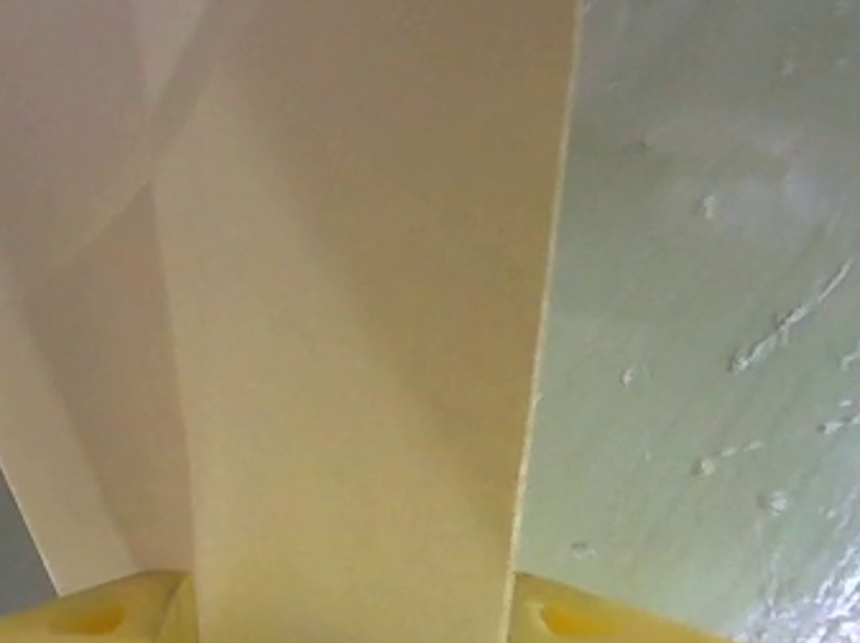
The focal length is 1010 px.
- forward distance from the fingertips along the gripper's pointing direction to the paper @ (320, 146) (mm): 30
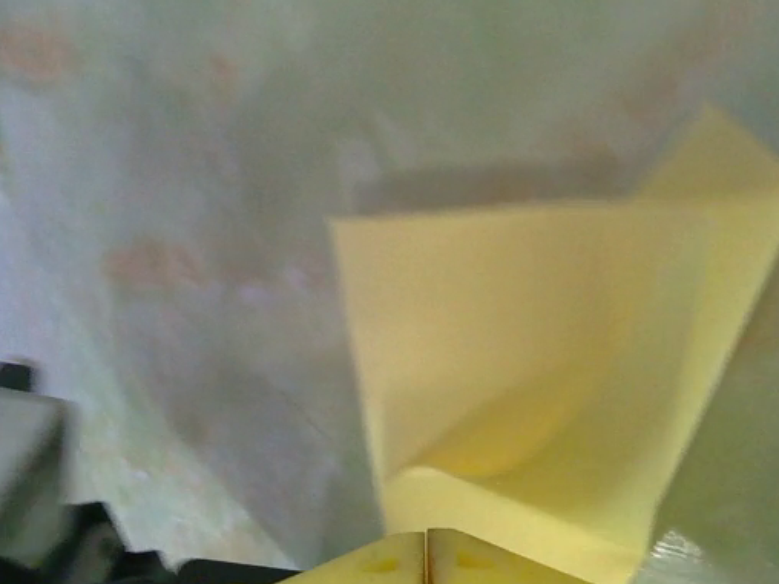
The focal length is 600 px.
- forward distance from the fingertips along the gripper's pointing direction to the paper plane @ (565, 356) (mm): 19
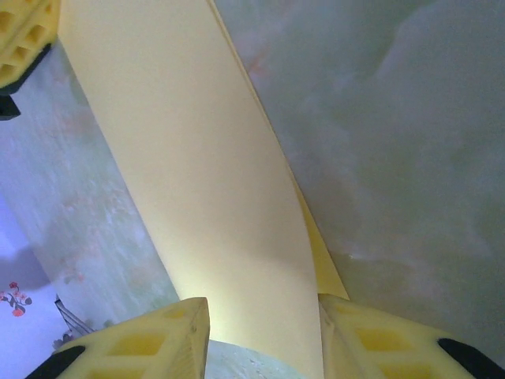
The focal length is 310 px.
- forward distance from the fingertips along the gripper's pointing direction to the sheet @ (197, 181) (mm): 41
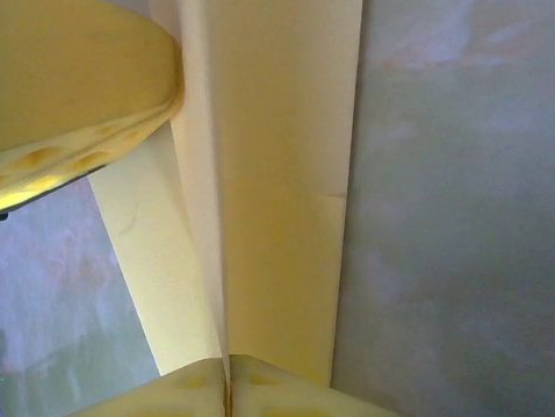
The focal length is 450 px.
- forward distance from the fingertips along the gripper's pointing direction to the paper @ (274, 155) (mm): 14
